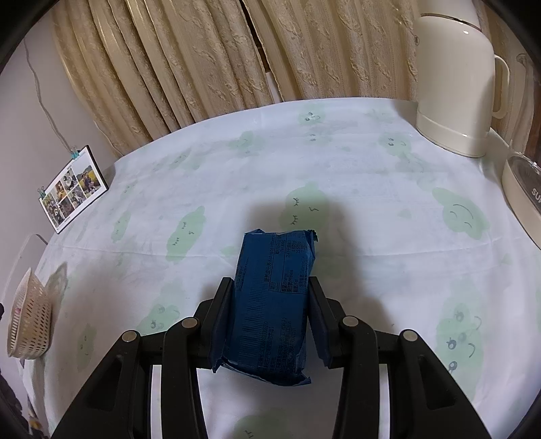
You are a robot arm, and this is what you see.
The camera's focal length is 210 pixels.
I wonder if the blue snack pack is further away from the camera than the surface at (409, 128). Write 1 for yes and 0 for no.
0
